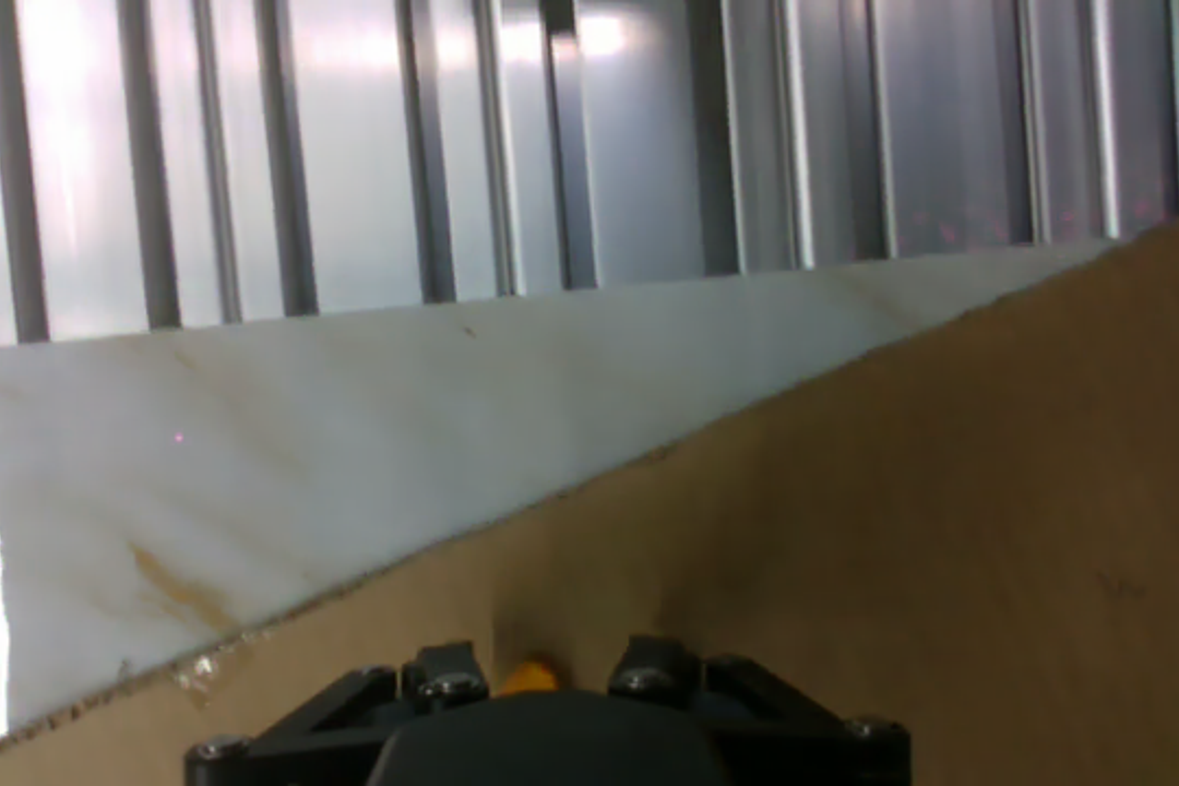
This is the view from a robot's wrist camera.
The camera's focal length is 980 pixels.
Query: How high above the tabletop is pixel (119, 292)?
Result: It's 0.0 cm up.
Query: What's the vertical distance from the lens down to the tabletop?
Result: It's 27.1 cm up.
